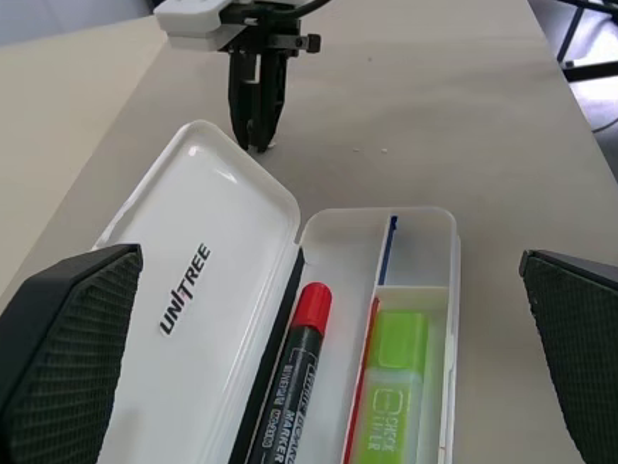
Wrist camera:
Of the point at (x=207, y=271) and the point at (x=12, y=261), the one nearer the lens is the point at (x=207, y=271).
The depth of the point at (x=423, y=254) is 307 mm.
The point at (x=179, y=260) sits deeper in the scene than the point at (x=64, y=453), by 194 mm.
